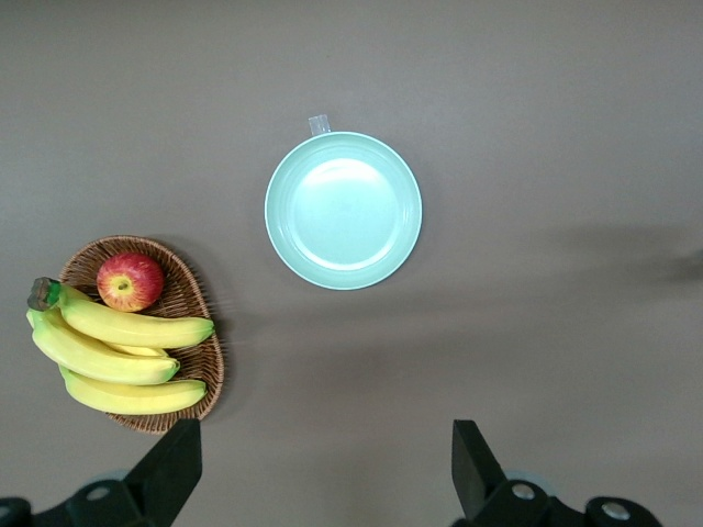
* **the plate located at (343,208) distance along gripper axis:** 40 centimeters
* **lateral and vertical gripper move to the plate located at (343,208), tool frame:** left by 1 centimeter / up by 11 centimeters
